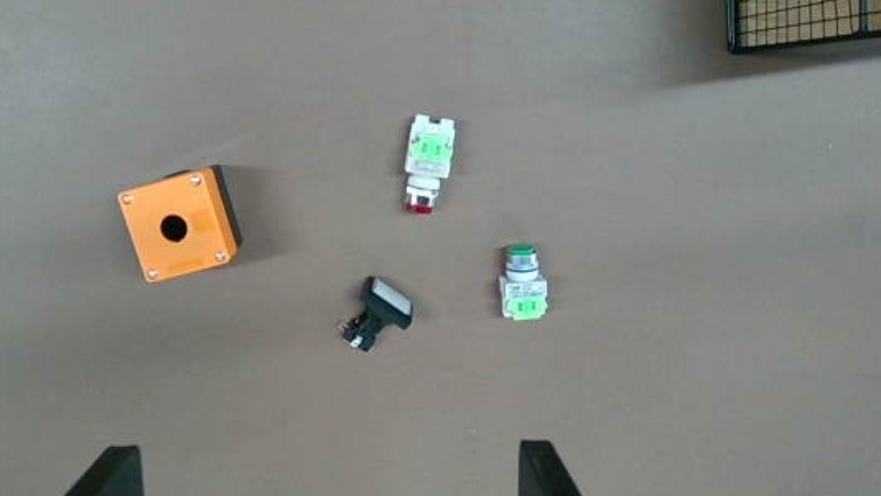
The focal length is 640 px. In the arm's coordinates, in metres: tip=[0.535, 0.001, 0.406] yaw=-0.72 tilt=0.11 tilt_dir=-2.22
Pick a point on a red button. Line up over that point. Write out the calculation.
Red button: at (425, 165)
Where the gripper would land: (360, 194)
Error right in the image ≈ 0.056 m
Error up in the image ≈ 0.028 m
Image right, in the arm's axes = (cos(yaw), sin(yaw)) = (cos(-0.72), sin(-0.72)) = (0.752, -0.659)
Image up, in the arm's axes = (-sin(yaw), cos(yaw)) = (0.659, 0.752)
Move = error right × image right + error up × image up = 0.056 × (0.752, -0.659) + 0.028 × (0.659, 0.752) = (0.061, -0.016) m
New position = tip + move = (0.535, 0.001) + (0.061, -0.016) = (0.596, -0.015) m
Distance to move = √(0.061² + (-0.016)²) = 0.063 m
Lined up before moving (within 0.02 m)? 0.063 ≥ 0.02, so no
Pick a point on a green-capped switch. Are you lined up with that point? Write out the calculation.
Green-capped switch: at (521, 284)
Where the gripper would land: (360, 194)
Error right in the image ≈ 0.139 m
Error up in the image ≈ -0.079 m
Image right, in the arm's axes = (cos(yaw), sin(yaw)) = (cos(-0.72), sin(-0.72)) = (0.752, -0.659)
Image up, in the arm's axes = (-sin(yaw), cos(yaw)) = (0.659, 0.752)
Move = error right × image right + error up × image up = 0.139 × (0.752, -0.659) + (-0.079) × (0.659, 0.752) = (0.052, -0.151) m
New position = tip + move = (0.535, 0.001) + (0.052, -0.151) = (0.587, -0.150) m
Distance to move = √(0.052² + (-0.151)²) = 0.160 m
Lined up (within 0.02 m)? 0.160 ≥ 0.02, so no
